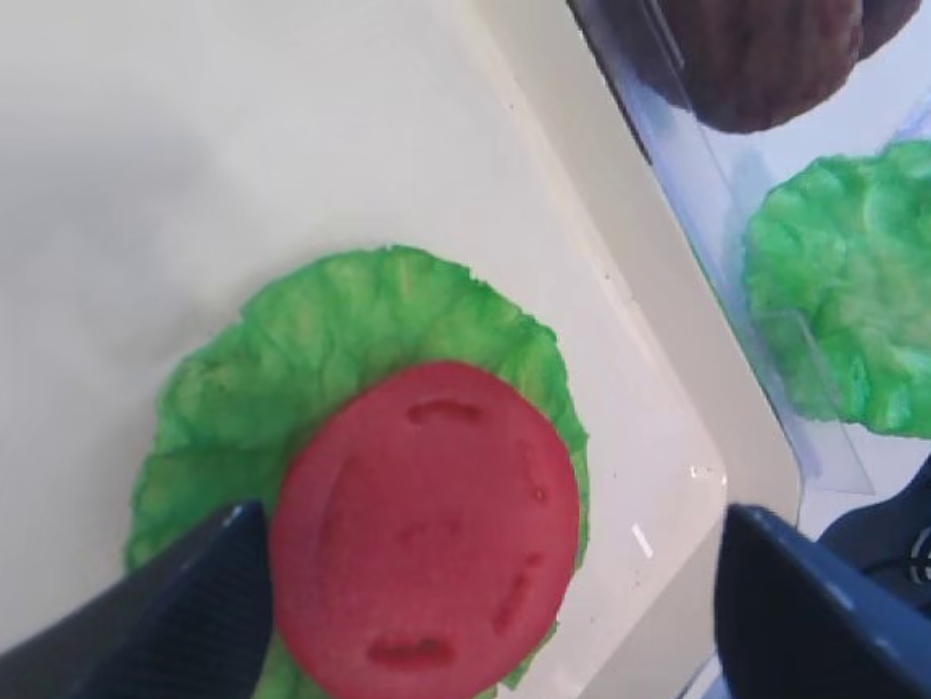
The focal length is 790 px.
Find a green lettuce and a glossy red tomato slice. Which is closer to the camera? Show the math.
Green lettuce: pixel (880, 246), depth ≈ 26.0 cm
Glossy red tomato slice: pixel (428, 523), depth ≈ 17.4 cm
Depths: 17.4 < 26.0
Closer to the camera: glossy red tomato slice
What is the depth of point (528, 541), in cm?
18.7
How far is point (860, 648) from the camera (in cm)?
7.9
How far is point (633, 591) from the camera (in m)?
0.263
